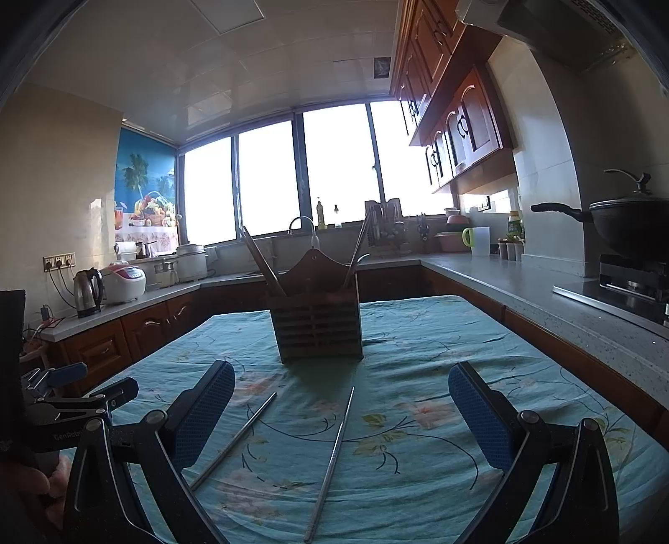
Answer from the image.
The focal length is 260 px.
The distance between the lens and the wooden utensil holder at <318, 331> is 41 cm.
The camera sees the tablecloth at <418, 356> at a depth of 38 cm.
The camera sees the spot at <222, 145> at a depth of 210 cm.
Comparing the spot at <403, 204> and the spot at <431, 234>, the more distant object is the spot at <403, 204>.
